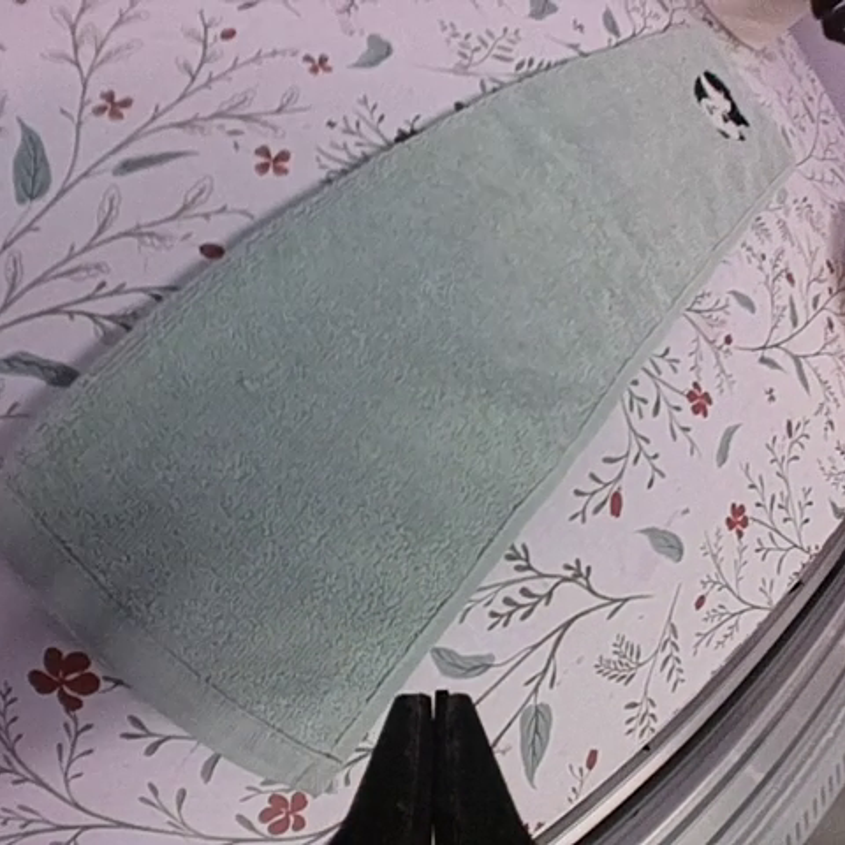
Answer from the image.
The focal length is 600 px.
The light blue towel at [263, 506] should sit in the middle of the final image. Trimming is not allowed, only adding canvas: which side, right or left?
left
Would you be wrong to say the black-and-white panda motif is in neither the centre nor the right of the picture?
yes
